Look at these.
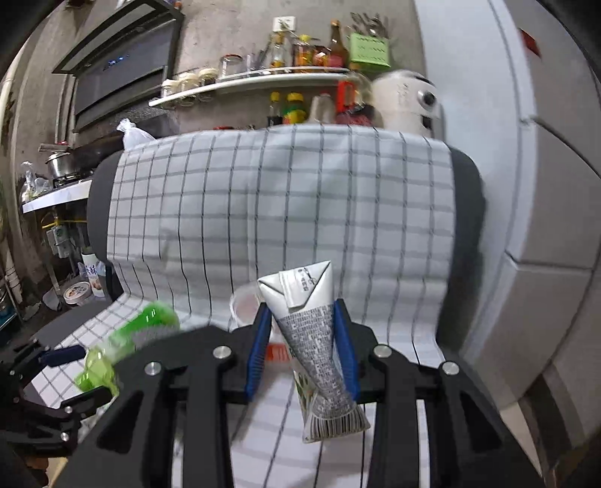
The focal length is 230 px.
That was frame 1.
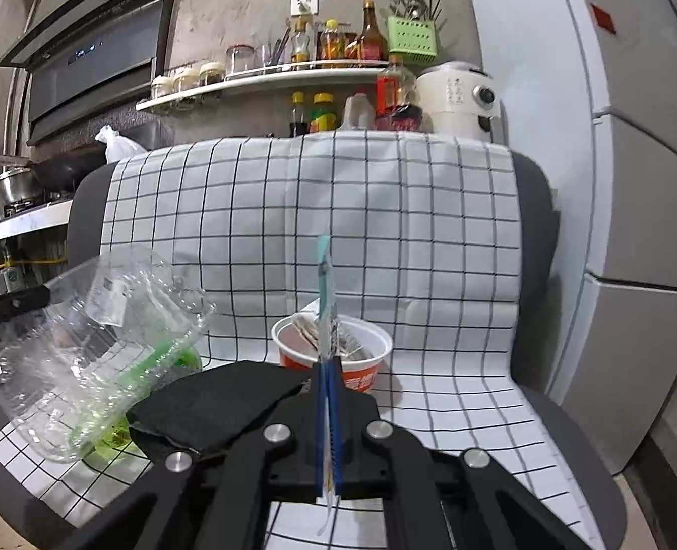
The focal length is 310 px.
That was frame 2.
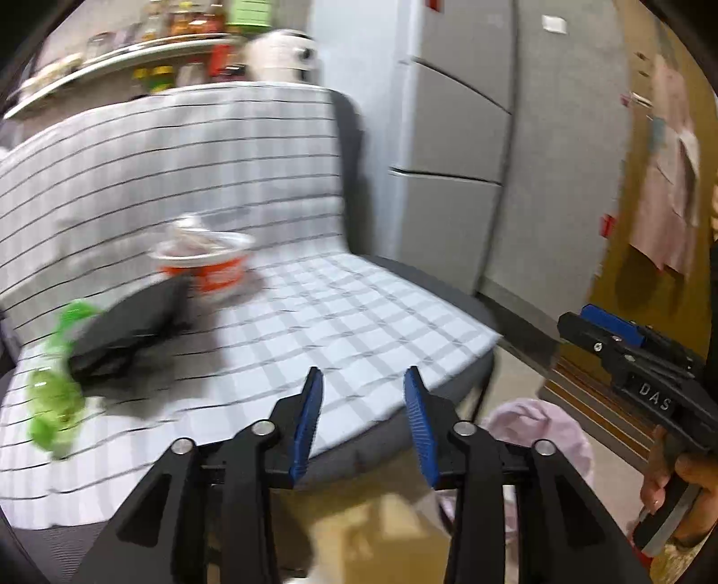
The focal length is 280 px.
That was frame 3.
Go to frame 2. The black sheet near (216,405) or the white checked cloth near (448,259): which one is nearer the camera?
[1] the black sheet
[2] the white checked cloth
[1]
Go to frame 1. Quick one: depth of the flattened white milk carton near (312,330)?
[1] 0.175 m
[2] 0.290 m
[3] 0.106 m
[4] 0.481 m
[3]
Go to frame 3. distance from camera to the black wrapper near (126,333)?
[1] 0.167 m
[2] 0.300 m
[1]
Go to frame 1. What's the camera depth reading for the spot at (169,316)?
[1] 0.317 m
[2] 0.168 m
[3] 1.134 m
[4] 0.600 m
[1]
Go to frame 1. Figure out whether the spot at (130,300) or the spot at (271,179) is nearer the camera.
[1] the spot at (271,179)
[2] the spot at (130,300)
[1]
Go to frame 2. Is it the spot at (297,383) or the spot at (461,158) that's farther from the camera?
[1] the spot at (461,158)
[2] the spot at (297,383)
[1]
